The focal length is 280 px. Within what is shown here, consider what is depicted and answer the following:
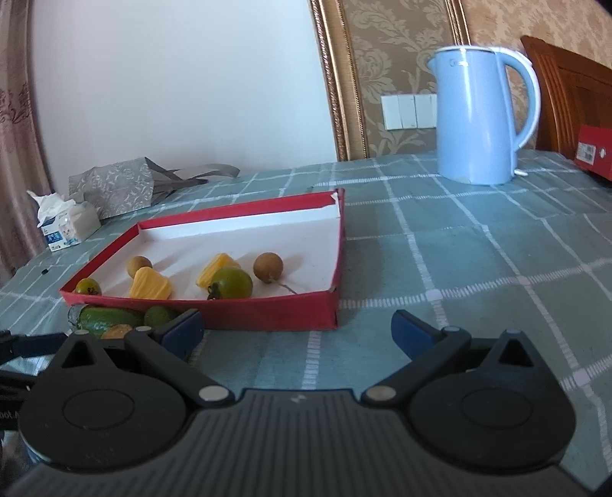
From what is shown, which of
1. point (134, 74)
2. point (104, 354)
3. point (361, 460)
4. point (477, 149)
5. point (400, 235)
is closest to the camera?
point (361, 460)

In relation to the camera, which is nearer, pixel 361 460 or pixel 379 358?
pixel 361 460

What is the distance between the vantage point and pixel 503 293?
0.590 feet

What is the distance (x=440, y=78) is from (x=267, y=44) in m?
0.514

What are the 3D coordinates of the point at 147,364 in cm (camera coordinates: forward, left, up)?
(6.7, 4.3, -3.4)

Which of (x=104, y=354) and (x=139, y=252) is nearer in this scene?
(x=104, y=354)

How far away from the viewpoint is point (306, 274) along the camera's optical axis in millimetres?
255

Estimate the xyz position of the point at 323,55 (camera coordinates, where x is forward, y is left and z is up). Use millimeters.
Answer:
(581, -62, 457)

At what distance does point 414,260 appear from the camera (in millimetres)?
248

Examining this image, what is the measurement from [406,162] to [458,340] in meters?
0.532

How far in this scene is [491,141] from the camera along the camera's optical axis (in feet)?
1.164

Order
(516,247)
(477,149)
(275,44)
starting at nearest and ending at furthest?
(516,247) → (477,149) → (275,44)

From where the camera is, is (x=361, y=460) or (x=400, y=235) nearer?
(x=361, y=460)

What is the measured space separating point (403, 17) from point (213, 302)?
29.96 inches

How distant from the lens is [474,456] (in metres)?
0.033

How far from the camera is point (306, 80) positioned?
2.303 feet

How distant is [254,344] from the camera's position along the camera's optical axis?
193mm

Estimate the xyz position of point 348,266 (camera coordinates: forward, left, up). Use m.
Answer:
(0.261, -0.047, -0.021)

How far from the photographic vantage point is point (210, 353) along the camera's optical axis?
18.9 cm

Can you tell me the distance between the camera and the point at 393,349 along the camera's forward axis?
0.546 feet

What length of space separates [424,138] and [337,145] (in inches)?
9.10

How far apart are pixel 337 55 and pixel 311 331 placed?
2.129 feet

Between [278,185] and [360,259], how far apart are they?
31.7 centimetres
